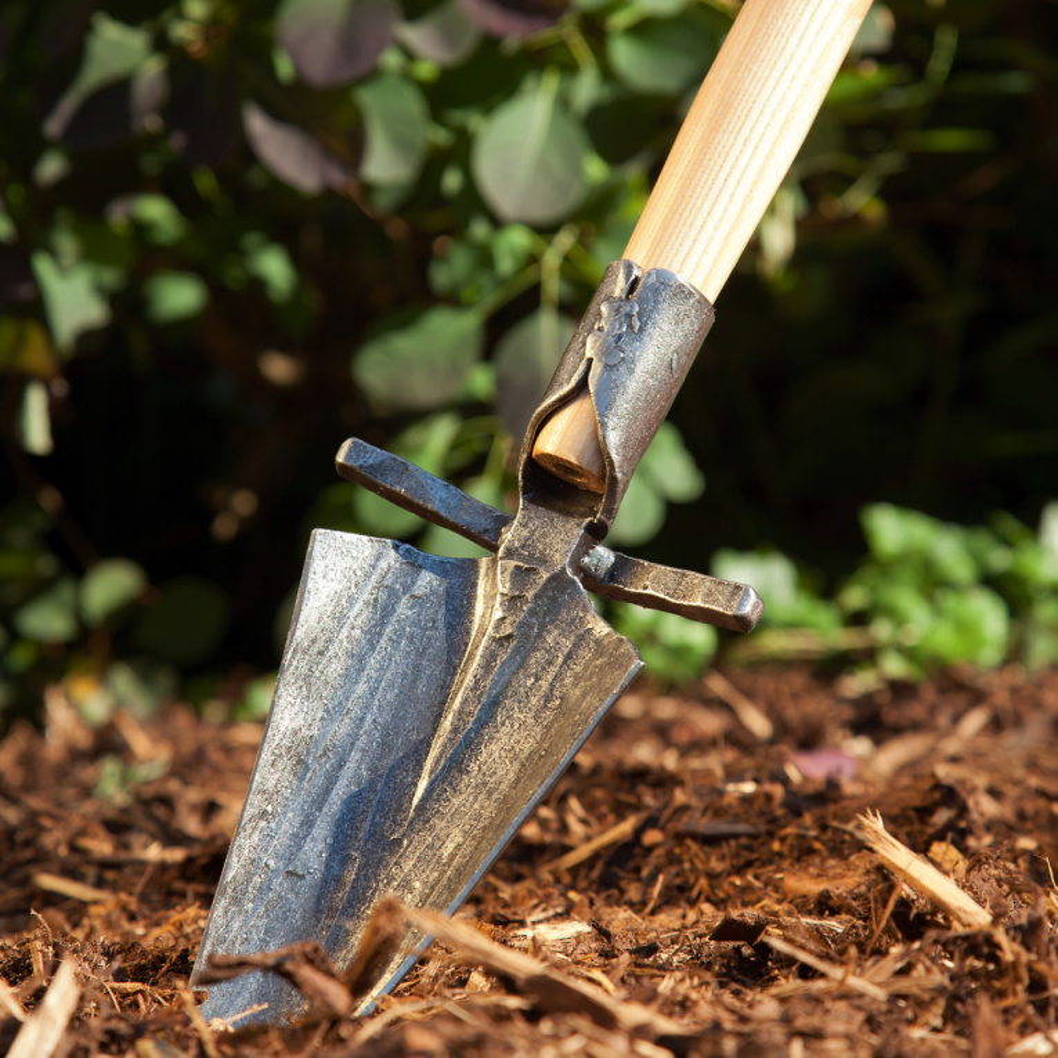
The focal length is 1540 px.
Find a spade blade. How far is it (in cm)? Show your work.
Location: (400, 746)
Edge pixels: (205, 1015), (562, 567)
Span in the image = sqrt((562 - 205)^2 + (1015 - 567)^2) = 573 px
Actual span ≈ 20.3 cm
Distance = focal length * actual span / span in the image = 1540 * 20.3 / 573 = 54.6 cm
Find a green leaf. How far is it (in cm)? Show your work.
Location: (531, 158)
Edge pixels: (526, 223), (545, 76)
Span in the image = sqrt((545 - 526)^2 + (223 - 76)^2) = 148 px
Actual span ≈ 7.9 cm
Distance = focal length * actual span / span in the image = 1540 * 7.9 / 148 = 82.2 cm
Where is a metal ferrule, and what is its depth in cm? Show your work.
Location: (620, 381)
Edge pixels: (564, 511), (667, 270)
Span in the image = sqrt((667 - 564)^2 + (511 - 270)^2) = 262 px
Actual span ≈ 9.5 cm
Distance = focal length * actual span / span in the image = 1540 * 9.5 / 262 = 55.8 cm
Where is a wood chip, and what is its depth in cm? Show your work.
Location: (542, 979)
Edge pixels: (401, 913), (694, 1032)
Span in the image = sqrt((694 - 401)^2 + (1032 - 913)^2) = 316 px
Actual span ≈ 9.5 cm
Distance = focal length * actual span / span in the image = 1540 * 9.5 / 316 = 46.3 cm
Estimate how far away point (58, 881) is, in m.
0.648
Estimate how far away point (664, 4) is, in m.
0.842
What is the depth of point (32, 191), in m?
0.874
